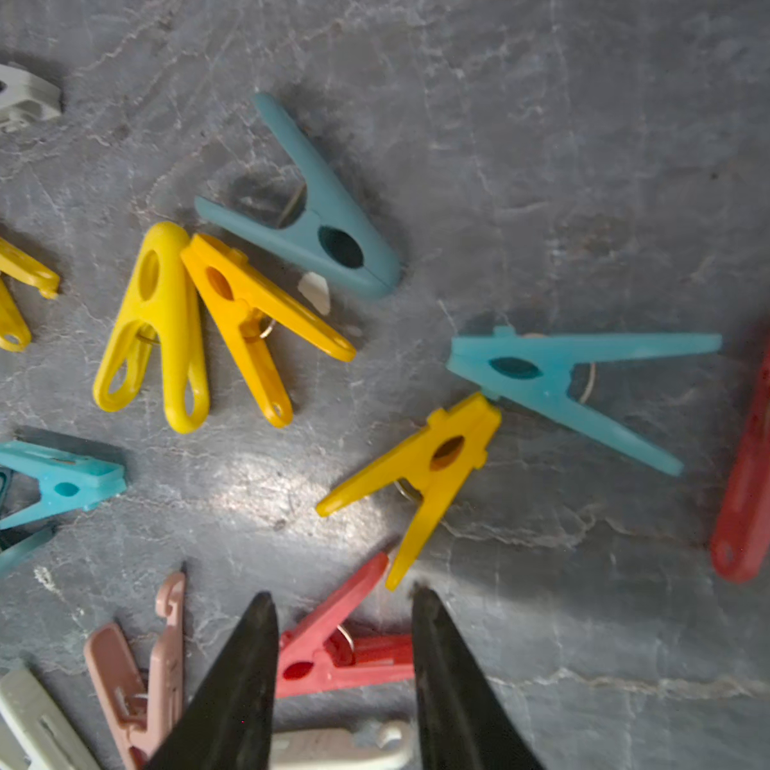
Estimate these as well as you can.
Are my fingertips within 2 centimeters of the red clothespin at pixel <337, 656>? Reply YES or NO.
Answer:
NO
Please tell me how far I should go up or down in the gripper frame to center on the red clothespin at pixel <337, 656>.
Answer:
down by 3.9 centimeters
